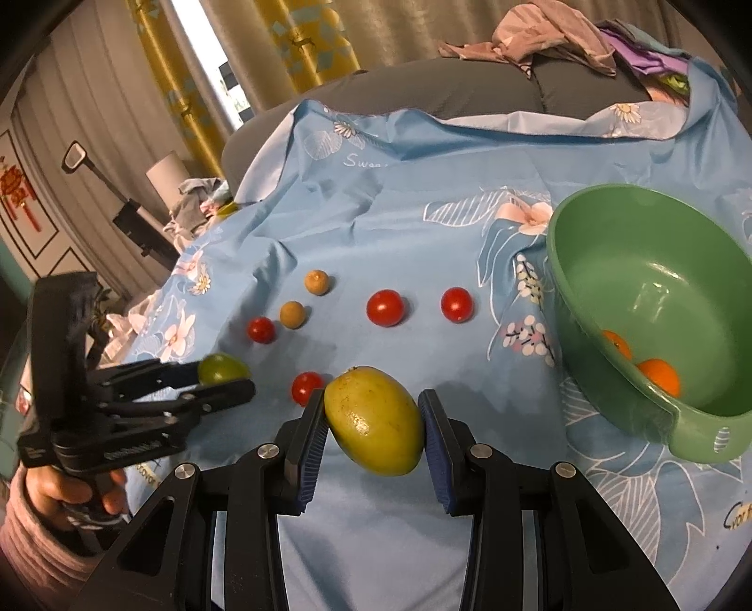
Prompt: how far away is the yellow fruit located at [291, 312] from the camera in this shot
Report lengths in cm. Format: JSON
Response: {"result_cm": 27.4}

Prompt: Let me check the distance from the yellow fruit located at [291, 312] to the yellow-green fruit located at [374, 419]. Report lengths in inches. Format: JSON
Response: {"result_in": 7.9}

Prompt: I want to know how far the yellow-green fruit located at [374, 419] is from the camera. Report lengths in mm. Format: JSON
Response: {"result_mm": 95}

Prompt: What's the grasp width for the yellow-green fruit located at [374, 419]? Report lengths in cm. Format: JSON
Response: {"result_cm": 3.1}

